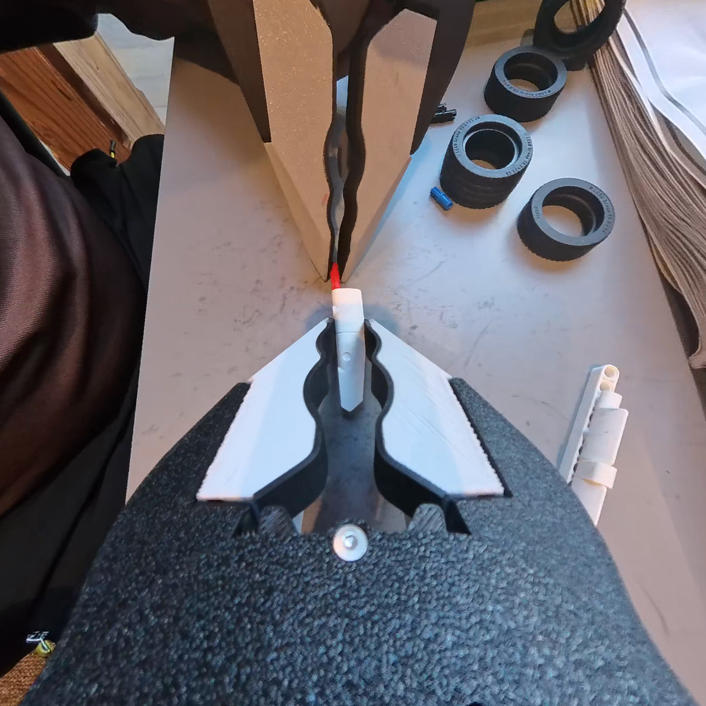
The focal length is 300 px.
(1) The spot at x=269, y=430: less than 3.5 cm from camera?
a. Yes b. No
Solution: b. No
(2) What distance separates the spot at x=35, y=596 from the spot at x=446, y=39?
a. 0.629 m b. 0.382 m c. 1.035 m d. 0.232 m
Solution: b. 0.382 m
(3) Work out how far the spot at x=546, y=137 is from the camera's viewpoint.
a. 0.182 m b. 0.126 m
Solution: a. 0.182 m
